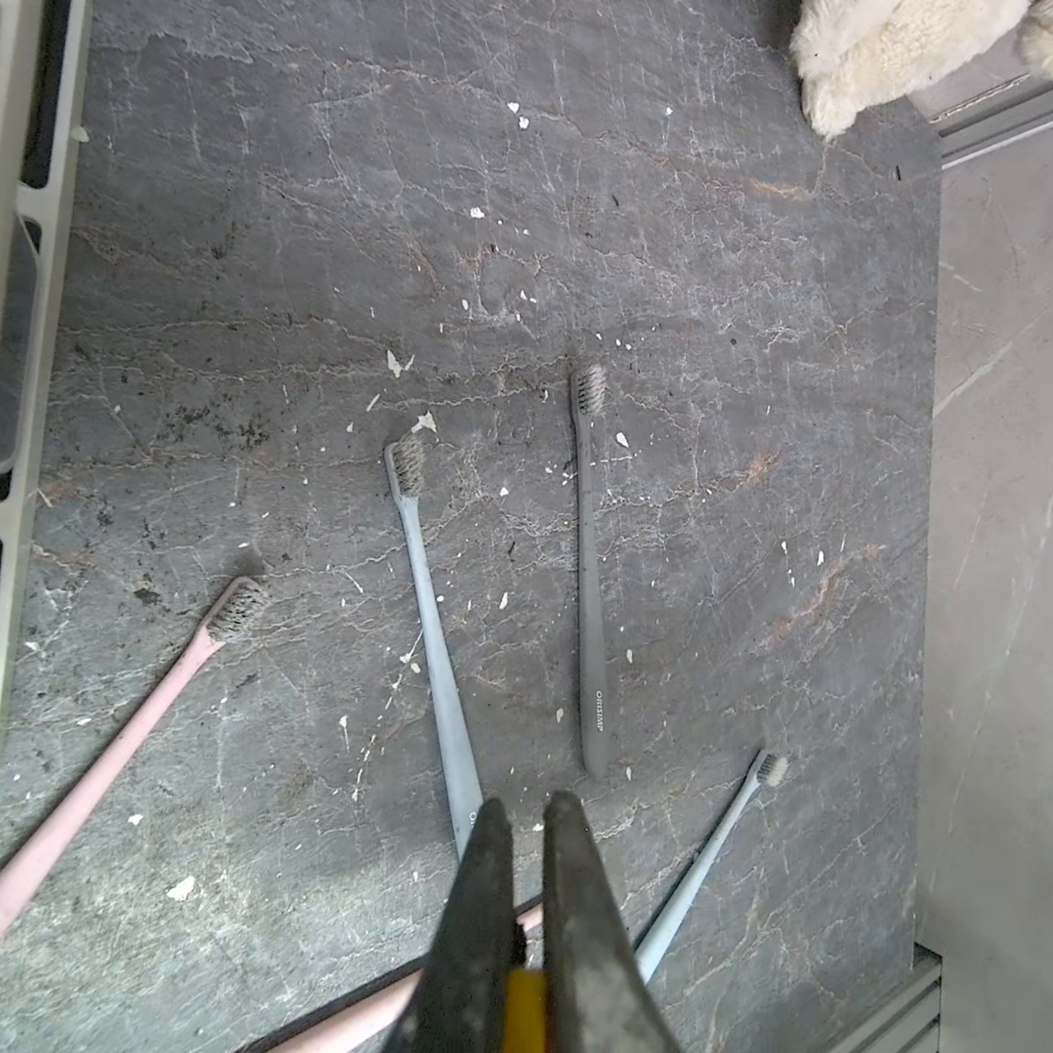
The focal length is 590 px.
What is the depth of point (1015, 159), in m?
0.542
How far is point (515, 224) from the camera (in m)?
0.265
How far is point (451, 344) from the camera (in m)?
0.246
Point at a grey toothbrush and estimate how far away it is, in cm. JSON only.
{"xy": [587, 378], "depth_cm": 27.3}
